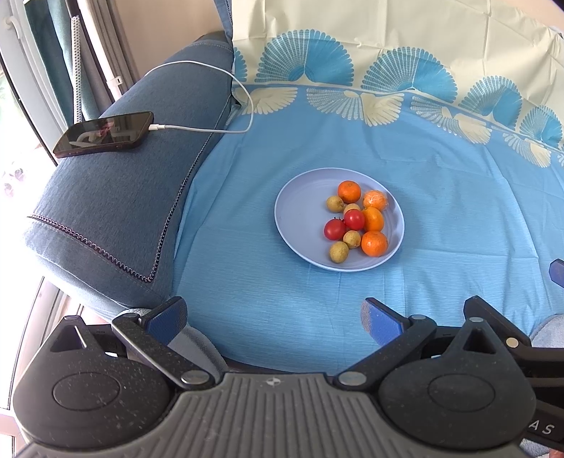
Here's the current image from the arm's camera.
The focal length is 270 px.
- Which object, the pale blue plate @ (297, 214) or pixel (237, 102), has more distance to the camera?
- Pixel (237, 102) is more distant.
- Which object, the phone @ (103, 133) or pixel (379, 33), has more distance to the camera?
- Pixel (379, 33) is more distant.
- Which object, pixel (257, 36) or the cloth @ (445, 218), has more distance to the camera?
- Pixel (257, 36) is more distant.
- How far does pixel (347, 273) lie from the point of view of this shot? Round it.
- Depth: 36 centimeters.
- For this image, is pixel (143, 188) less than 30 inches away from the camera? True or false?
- true
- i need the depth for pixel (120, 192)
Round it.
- 28 centimeters or so.
